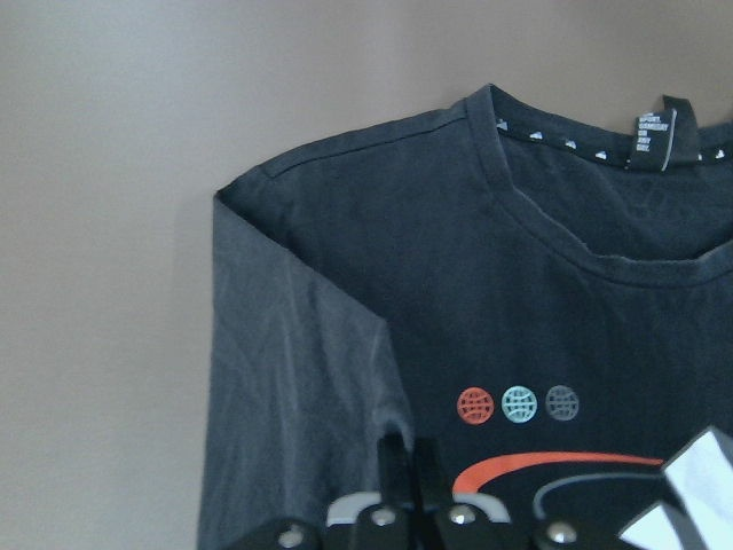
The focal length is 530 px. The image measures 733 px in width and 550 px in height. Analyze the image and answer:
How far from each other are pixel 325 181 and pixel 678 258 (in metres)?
0.206

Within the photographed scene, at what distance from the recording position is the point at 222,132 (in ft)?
1.025

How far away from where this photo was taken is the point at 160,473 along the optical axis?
0.244 meters

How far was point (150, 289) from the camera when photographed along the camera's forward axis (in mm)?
278

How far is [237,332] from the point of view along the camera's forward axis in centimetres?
27.1

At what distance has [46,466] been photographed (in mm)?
242

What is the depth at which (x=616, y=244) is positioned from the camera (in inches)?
11.90

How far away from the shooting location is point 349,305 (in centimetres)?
24.3

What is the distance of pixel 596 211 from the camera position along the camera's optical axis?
30.8 cm

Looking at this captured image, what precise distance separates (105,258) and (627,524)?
29.2 centimetres

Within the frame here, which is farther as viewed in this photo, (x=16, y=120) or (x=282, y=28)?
(x=282, y=28)

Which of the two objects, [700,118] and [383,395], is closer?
[383,395]

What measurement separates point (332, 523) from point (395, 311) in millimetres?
171

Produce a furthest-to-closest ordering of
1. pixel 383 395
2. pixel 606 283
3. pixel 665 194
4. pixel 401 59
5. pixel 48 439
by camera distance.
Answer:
pixel 401 59, pixel 665 194, pixel 606 283, pixel 48 439, pixel 383 395

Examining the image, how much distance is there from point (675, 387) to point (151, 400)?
269mm

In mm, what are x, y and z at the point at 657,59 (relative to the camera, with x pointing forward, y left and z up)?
(365, -200, 151)

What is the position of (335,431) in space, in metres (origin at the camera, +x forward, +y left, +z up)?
(0.232, 0.014, -0.067)

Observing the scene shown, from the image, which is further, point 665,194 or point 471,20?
point 471,20

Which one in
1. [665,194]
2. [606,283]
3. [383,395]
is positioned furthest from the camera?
[665,194]

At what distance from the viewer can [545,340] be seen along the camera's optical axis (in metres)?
0.284

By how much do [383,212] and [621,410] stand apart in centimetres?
16.2

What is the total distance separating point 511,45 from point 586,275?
0.166 meters

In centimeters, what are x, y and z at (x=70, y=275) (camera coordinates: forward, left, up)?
(27.6, 15.4, 0.1)
